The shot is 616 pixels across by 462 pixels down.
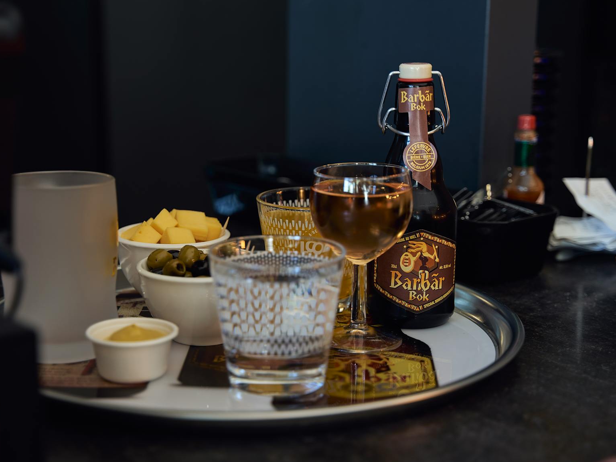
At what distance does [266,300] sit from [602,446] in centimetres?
31

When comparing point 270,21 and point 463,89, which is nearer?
point 463,89

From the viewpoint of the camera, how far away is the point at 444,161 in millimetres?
1645

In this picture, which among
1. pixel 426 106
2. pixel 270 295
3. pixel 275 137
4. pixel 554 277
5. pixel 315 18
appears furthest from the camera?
pixel 275 137

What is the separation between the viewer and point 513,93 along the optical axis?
5.29 ft

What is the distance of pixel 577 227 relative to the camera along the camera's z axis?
4.69ft

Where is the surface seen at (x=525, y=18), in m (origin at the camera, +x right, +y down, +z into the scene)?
(0.45, -0.44, 1.60)

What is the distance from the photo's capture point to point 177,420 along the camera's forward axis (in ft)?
2.06

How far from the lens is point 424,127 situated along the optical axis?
0.92m

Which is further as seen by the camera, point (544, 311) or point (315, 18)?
point (315, 18)

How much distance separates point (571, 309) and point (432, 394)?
18.6 inches

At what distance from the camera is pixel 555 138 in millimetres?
3306

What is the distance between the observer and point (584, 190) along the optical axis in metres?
1.52

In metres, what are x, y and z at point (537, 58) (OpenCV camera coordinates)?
(0.70, -0.53, 2.34)

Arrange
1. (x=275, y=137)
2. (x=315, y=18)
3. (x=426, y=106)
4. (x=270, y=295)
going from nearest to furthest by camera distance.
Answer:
(x=270, y=295), (x=426, y=106), (x=315, y=18), (x=275, y=137)

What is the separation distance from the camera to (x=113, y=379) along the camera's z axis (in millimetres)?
730

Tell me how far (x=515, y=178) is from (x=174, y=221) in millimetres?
814

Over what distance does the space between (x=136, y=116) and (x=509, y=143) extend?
71.5 inches

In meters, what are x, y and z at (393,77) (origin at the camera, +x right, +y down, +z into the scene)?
(0.19, -0.33, 1.66)

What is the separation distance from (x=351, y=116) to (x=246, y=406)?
1.28 metres

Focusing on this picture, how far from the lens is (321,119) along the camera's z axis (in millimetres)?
1983

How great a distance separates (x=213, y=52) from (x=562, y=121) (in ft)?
5.02
